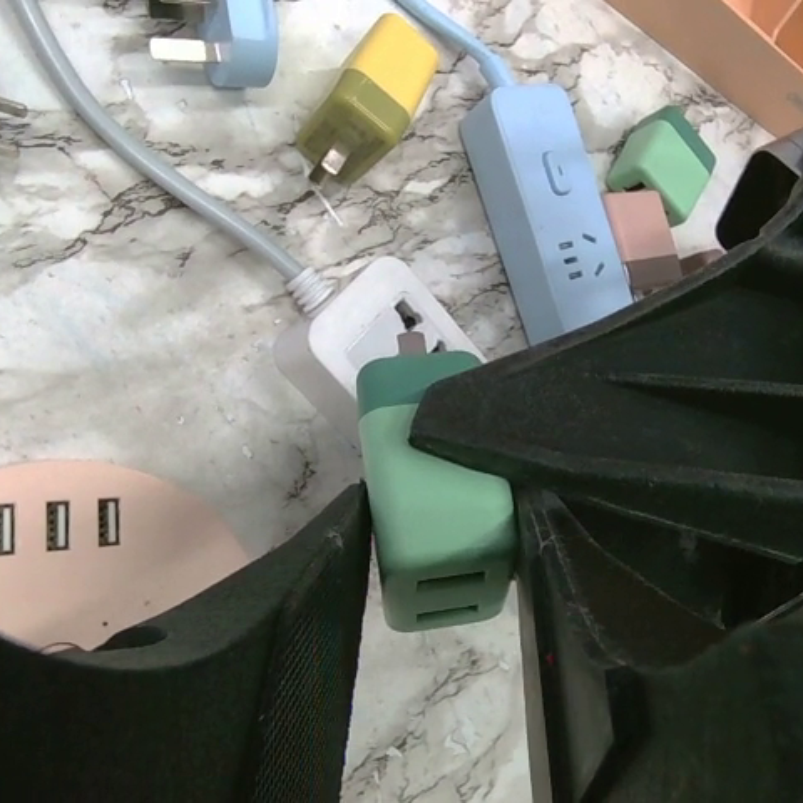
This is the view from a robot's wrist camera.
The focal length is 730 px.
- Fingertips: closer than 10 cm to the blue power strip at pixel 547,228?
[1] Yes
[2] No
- 2
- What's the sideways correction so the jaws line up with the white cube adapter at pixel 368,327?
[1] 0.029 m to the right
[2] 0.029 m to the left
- 2
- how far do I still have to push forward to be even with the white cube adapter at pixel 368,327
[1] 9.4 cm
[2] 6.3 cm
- 1
